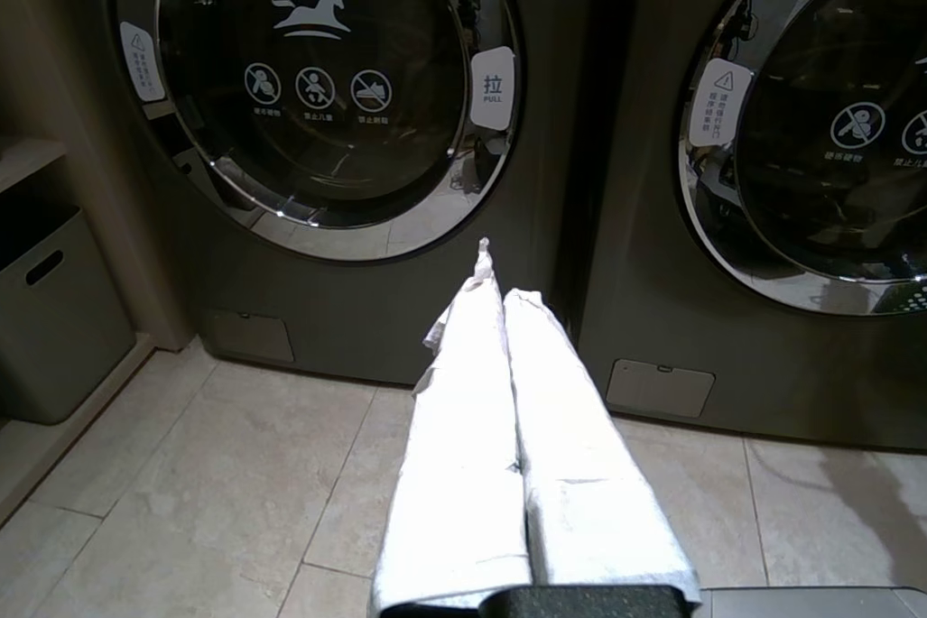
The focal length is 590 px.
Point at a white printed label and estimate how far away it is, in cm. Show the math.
Location: (718, 102)
Opposite edges: (693, 98), (739, 111)
Span in pixels = sqrt((739 - 693)^2 + (111 - 98)^2) = 48 px
Physical span: about 5.6 cm
Distance = focal length * physical span / span in pixels = 590 * 5.6 / 48 = 68.8 cm
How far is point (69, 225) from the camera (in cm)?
95.8
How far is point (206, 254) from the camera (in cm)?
100.8
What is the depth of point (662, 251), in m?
0.831
